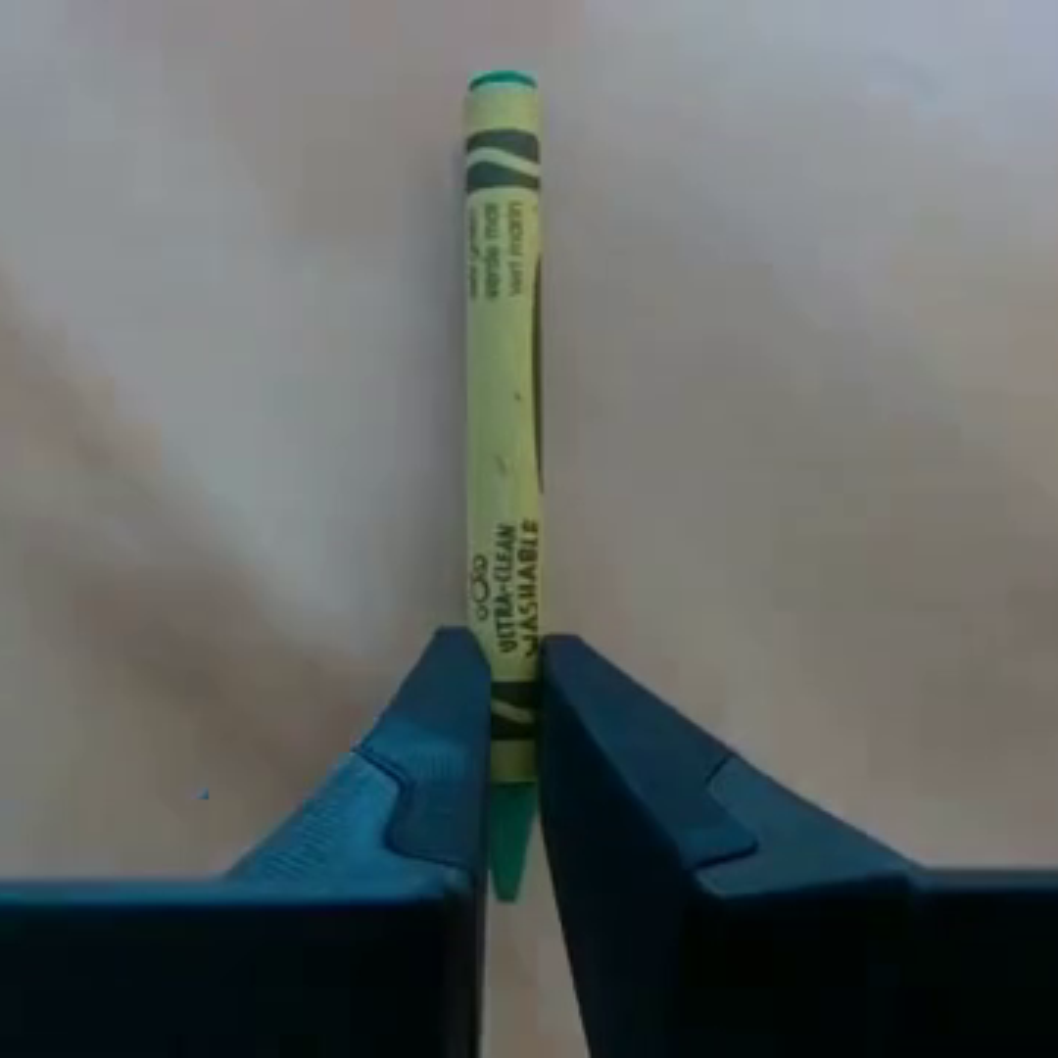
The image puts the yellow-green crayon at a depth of 0.104 m.
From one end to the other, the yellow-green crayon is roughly 0.094 m.
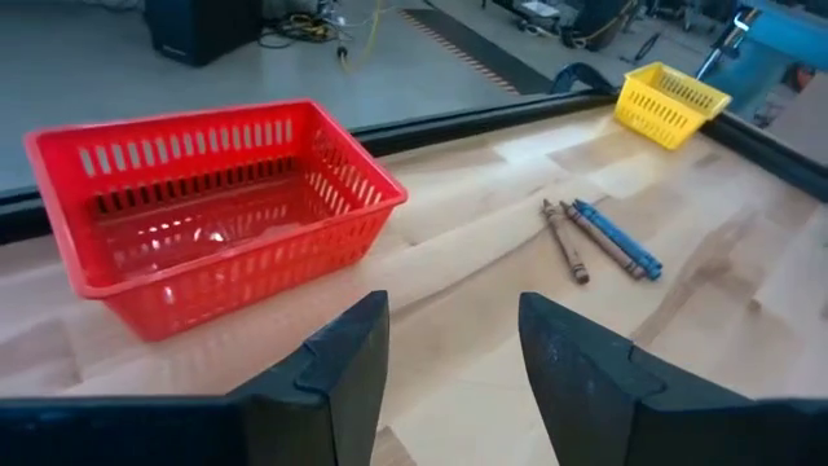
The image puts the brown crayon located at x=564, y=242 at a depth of 0.333 m.
